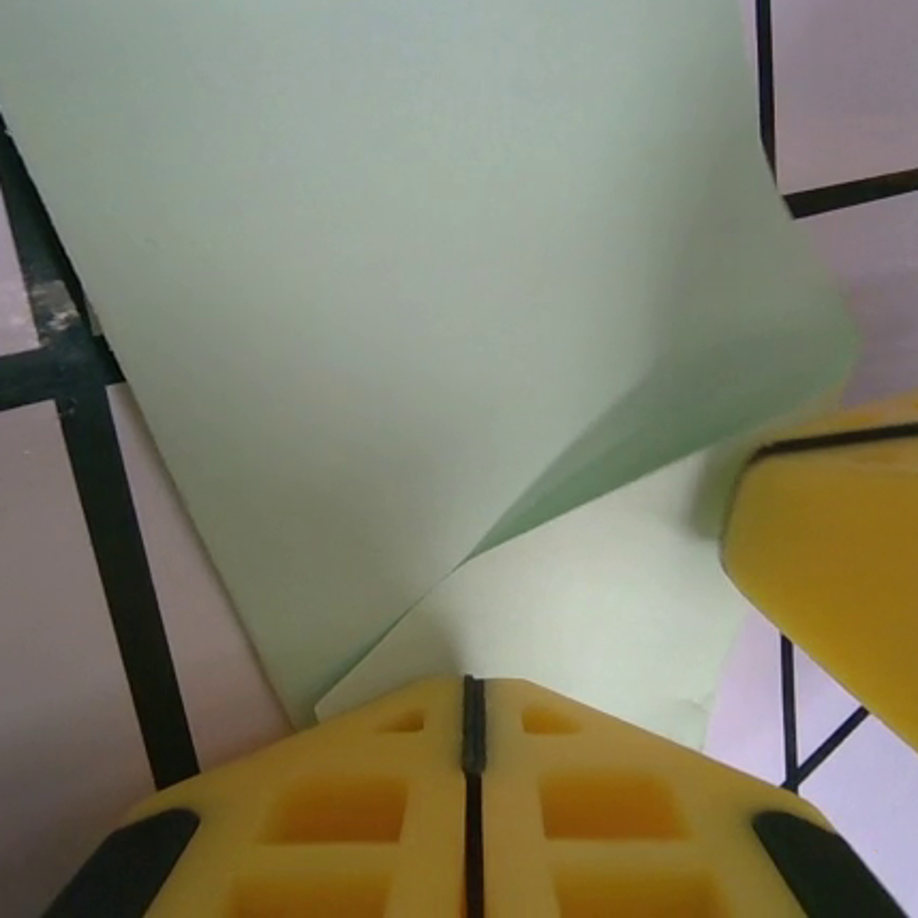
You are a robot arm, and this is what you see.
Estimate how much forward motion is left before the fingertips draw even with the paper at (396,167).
16 millimeters.

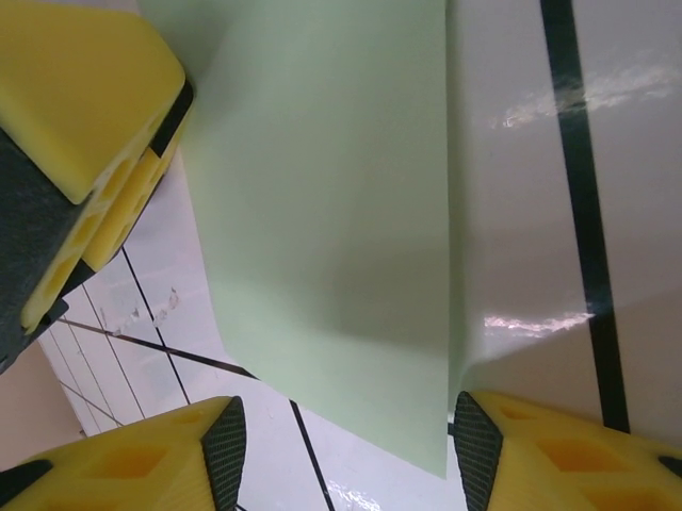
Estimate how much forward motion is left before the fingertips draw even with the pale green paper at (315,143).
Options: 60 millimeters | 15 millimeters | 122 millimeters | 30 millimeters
30 millimeters

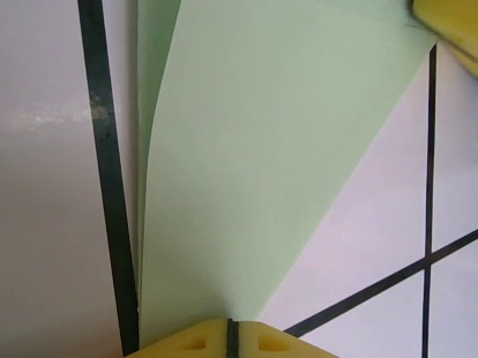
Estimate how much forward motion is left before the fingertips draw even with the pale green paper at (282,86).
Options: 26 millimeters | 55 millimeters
26 millimeters

